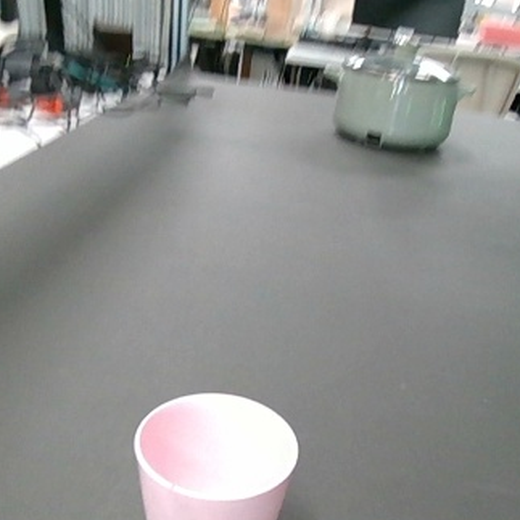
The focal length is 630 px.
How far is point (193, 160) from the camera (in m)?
1.02
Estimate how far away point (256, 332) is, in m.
0.55
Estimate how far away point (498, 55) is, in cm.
235.2
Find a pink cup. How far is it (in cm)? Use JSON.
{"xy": [216, 456], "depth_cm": 32.9}
